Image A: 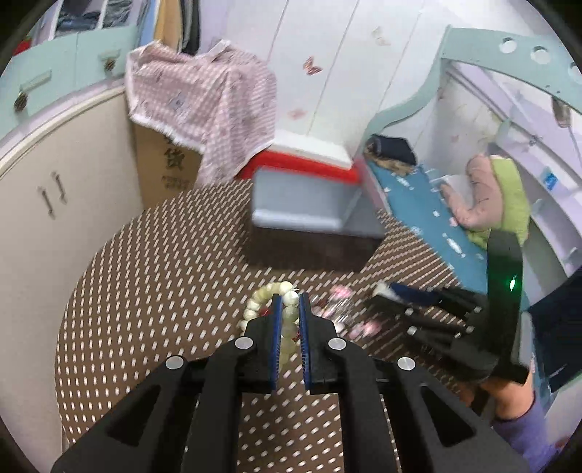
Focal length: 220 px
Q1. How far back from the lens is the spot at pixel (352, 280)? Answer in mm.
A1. 264 millimeters

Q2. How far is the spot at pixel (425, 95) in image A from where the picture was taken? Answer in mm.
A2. 1106 millimeters

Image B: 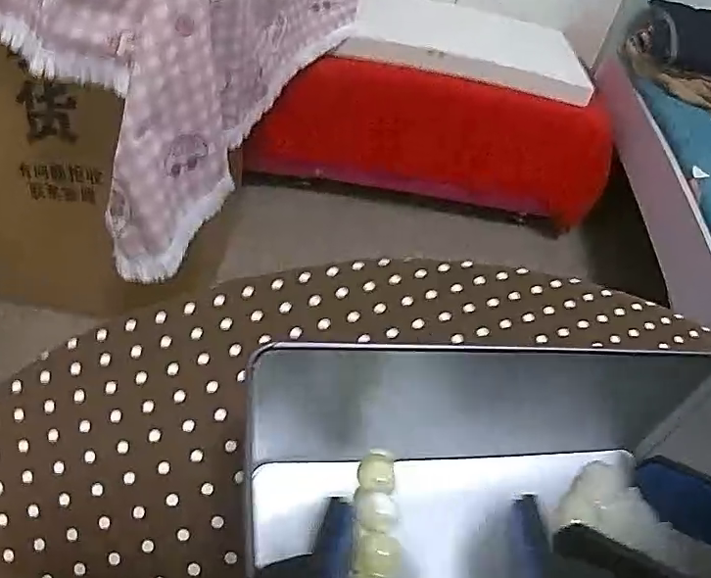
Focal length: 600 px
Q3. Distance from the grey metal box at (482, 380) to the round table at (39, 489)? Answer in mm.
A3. 145 millimeters

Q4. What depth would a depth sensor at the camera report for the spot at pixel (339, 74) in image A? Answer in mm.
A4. 1123 millimeters

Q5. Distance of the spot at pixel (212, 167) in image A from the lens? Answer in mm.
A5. 730 millimeters

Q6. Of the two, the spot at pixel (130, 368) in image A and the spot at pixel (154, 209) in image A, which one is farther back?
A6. the spot at pixel (154, 209) in image A

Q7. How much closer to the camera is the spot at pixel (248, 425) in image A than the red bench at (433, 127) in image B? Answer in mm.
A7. 1057 millimeters

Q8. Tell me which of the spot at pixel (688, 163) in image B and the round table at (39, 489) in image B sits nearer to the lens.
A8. the round table at (39, 489) in image B

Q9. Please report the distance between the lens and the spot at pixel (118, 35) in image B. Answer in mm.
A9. 591 millimeters

